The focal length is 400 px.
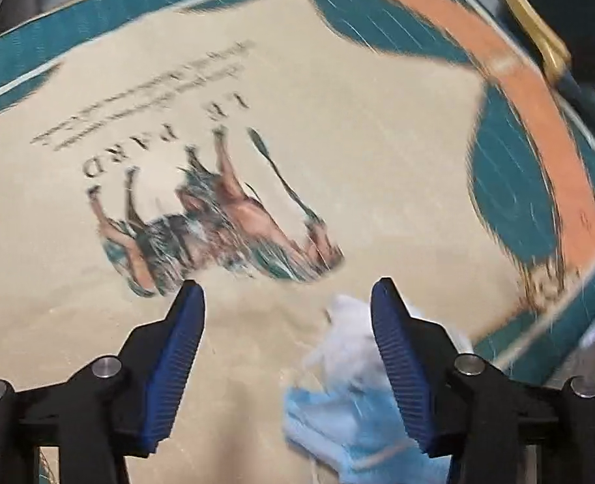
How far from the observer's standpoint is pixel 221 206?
21.8 cm

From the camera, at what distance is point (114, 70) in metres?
0.240

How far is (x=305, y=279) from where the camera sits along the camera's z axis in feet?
0.684

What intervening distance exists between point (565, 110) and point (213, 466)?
344 mm

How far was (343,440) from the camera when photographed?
0.576 ft

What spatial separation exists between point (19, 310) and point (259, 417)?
0.144m

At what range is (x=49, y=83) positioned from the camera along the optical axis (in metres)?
0.232

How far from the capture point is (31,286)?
191 mm

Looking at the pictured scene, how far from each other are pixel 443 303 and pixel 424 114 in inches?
4.91

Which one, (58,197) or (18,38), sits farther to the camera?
(18,38)

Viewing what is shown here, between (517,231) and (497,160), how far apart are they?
0.051 m

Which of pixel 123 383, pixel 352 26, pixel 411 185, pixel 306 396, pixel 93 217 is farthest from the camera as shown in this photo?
pixel 352 26

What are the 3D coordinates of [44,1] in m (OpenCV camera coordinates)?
(-0.484, -0.441, 0.548)

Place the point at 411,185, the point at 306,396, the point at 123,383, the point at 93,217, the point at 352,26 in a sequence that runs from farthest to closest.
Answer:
the point at 352,26 > the point at 411,185 > the point at 93,217 > the point at 306,396 > the point at 123,383

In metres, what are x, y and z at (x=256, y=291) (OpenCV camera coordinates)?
(-0.021, 0.026, 0.204)

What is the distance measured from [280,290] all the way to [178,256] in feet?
0.185

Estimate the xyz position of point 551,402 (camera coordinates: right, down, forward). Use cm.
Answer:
(5.5, 3.6, 6.9)

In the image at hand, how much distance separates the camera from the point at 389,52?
10.37 inches

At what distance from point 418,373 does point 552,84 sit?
29.8 centimetres

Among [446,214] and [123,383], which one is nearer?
[123,383]

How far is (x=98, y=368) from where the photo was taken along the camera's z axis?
0.076 metres

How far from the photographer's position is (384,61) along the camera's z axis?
261 millimetres

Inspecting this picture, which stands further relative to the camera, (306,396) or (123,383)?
(306,396)
